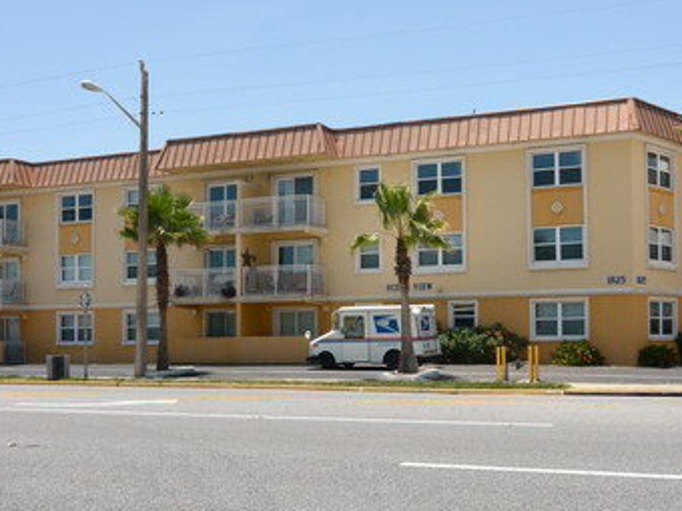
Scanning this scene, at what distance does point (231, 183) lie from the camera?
43155mm

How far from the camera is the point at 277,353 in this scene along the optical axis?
39199 millimetres

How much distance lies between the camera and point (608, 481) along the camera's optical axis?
8.08 metres

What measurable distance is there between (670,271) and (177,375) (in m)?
18.5

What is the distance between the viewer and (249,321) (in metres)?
42.2

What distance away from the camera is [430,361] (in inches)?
1376

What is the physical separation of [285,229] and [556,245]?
11.0 meters

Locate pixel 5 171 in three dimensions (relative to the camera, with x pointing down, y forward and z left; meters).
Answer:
(-4.05, 48.23, 16.15)

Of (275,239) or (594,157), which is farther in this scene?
(275,239)

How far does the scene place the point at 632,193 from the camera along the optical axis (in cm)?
3447

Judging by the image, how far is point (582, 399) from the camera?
61.7ft

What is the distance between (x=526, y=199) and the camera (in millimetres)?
36708

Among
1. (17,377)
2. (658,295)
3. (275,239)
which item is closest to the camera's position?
(17,377)

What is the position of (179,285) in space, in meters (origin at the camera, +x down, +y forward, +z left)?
(1.31, 42.62, 6.94)

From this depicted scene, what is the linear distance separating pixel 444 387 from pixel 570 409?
285 inches

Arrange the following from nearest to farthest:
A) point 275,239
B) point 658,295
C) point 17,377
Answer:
point 17,377 < point 658,295 < point 275,239

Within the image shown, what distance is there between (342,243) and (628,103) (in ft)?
42.1

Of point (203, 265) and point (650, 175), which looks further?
point (203, 265)

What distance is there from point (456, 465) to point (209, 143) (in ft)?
115

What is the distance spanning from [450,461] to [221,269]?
33511 mm

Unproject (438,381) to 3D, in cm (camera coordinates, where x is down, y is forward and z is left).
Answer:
(316, 2426, -243)

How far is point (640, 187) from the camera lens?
3486 centimetres

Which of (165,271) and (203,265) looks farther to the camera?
(203,265)
